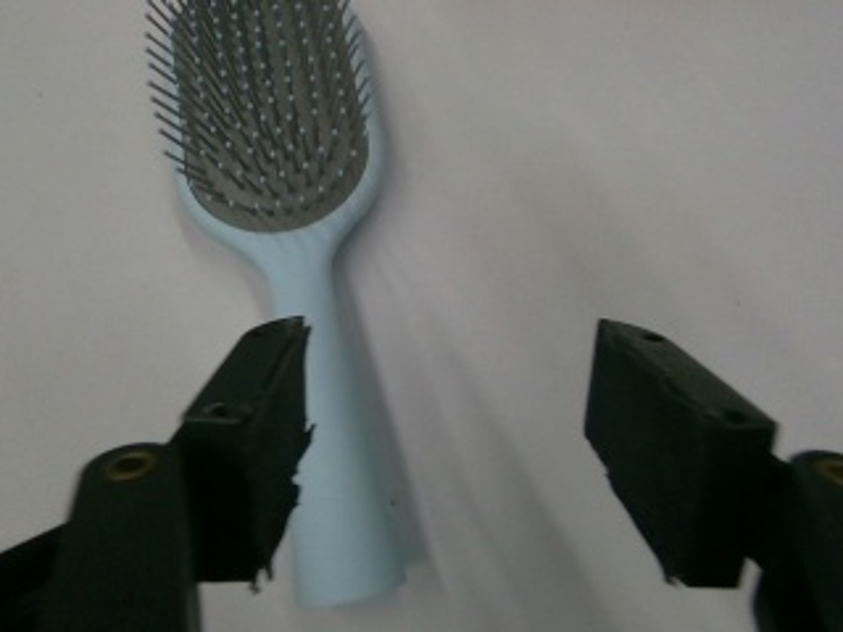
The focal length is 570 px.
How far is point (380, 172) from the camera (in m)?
0.19
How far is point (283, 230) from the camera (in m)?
0.18
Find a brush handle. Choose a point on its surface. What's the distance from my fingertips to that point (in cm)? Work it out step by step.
Where the fingertips would meet: pixel (437, 349), depth ≈ 11.2 cm
Brush handle: pixel (343, 541), depth ≈ 15.9 cm
Forward = object depth - fingertip depth = 15.9 - 11.2 = 4.7 cm
Right of the fingertips ≈ -2.2 cm
Down from the fingertips ≈ 5.6 cm
Total distance = sqrt(forward^2 + right^2 + down^2) = sqrt(4.7^2 + (-2.2)^2 + 5.6^2) = 7.6 cm
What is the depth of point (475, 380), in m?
0.19
